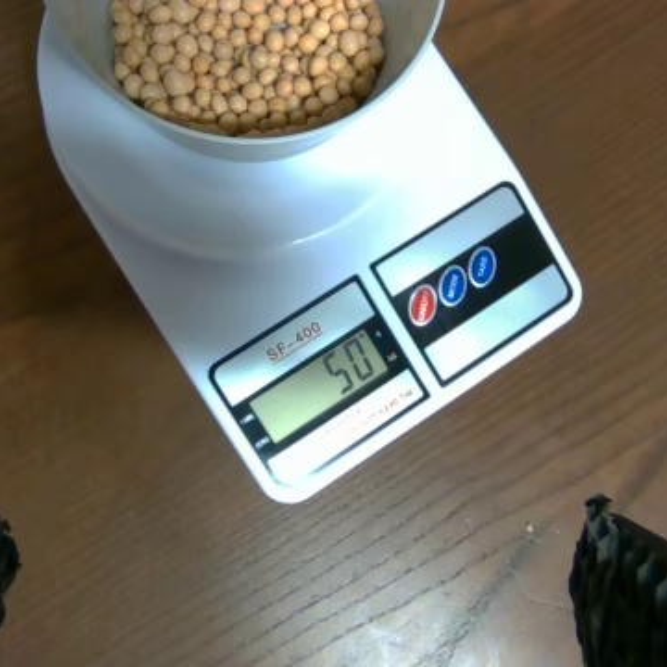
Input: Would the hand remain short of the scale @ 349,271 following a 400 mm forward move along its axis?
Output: no
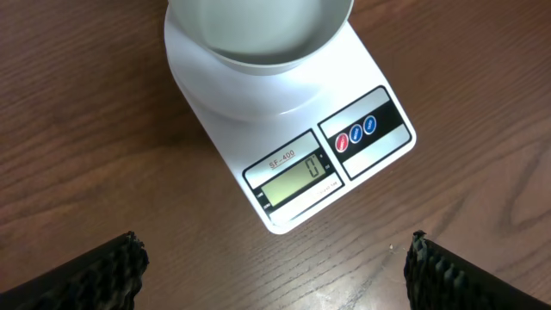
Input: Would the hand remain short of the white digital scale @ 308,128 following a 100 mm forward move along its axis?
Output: yes
